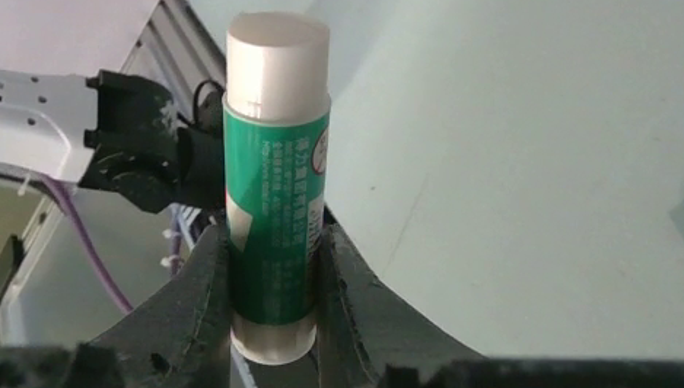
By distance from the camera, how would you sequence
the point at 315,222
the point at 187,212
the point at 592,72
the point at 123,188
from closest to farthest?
the point at 315,222 < the point at 592,72 < the point at 123,188 < the point at 187,212

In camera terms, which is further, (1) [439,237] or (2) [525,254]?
(1) [439,237]

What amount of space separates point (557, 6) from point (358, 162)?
16.3cm

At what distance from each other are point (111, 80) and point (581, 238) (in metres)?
0.32

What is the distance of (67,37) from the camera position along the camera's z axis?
0.70 meters

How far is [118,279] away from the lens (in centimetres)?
64.9

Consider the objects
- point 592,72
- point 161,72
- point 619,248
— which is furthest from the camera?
point 161,72

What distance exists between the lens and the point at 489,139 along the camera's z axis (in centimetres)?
38.1

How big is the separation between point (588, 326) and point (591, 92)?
12.1 cm

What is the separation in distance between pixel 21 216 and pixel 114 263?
0.34 metres

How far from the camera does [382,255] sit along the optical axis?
417 mm

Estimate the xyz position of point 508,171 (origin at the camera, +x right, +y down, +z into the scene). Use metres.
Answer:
(0.093, -0.013, 0.368)

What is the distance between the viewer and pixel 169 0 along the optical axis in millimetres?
707

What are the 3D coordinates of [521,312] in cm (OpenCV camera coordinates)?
(9.4, 6.2, 34.5)

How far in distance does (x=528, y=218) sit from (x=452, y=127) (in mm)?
79

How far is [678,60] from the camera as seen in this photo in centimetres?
31.7

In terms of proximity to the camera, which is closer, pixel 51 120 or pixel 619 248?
pixel 619 248

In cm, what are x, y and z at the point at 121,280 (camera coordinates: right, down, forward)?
(-23.3, 9.1, 64.5)

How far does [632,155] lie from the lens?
0.32 meters

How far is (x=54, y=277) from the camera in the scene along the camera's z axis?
0.77 m

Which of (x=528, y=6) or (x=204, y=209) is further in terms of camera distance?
(x=204, y=209)

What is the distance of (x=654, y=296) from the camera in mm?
304

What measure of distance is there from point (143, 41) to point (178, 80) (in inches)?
4.89
